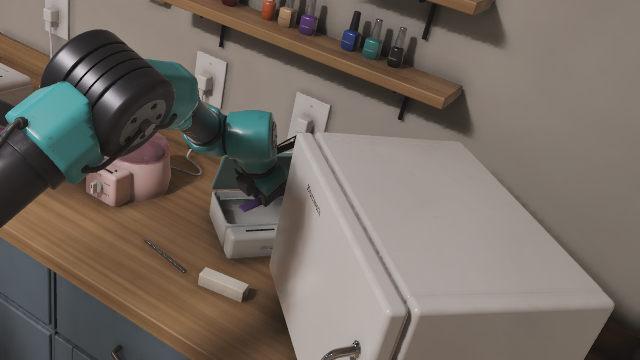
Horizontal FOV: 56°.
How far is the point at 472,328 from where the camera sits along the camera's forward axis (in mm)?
669

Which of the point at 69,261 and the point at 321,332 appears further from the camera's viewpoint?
the point at 69,261

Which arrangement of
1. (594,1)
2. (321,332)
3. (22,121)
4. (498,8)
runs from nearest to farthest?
(22,121) < (321,332) < (594,1) < (498,8)

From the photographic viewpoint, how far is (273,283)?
1.15 metres

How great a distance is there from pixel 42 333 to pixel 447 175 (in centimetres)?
88.5

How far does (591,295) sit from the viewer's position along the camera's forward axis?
2.370ft

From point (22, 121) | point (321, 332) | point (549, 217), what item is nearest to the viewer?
point (22, 121)

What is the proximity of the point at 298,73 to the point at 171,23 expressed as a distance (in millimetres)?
362

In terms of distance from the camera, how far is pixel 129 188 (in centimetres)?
126.0

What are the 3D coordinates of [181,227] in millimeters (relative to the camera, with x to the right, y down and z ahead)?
(-287, 98, 1238)

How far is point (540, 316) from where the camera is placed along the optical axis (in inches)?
27.17

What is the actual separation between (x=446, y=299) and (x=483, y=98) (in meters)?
0.58

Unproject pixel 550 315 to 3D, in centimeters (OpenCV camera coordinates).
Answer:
(26.8, 15.7, 69.4)

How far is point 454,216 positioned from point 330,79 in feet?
1.81

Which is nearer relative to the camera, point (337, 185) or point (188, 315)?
point (337, 185)

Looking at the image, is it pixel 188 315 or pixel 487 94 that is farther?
pixel 487 94

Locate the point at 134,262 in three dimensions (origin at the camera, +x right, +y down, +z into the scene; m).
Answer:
(-0.346, 0.154, 1.115)

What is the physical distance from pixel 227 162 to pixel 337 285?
0.51 meters

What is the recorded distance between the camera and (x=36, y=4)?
1640 mm

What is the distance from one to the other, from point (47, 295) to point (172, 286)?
0.28 meters

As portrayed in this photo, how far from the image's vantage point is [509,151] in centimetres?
113.9

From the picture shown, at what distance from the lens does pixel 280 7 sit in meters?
1.27

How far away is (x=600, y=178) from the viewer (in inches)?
42.32
